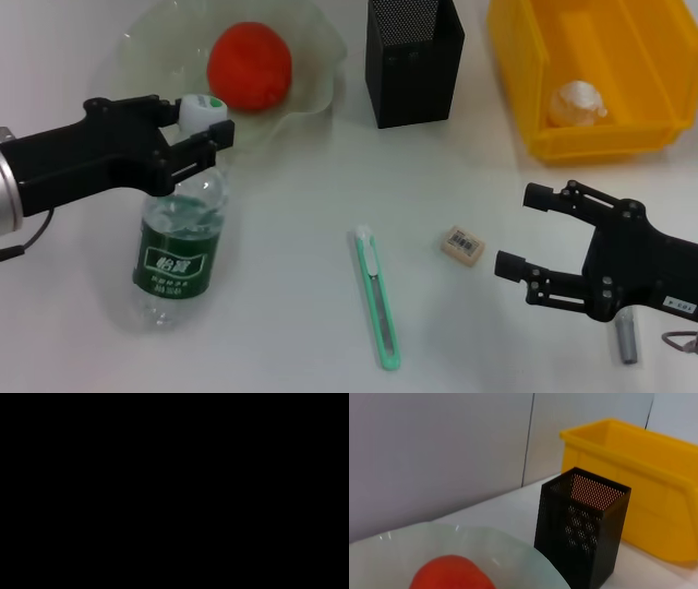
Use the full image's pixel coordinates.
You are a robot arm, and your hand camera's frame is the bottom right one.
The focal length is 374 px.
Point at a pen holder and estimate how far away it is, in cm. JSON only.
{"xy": [583, 534], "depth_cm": 36.4}
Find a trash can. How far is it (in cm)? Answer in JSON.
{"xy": [656, 485], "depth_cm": 44.5}
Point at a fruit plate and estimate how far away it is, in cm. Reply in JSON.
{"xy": [510, 548], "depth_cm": 37.7}
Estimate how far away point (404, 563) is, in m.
0.353
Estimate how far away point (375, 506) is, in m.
0.425
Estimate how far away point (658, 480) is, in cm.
44.1
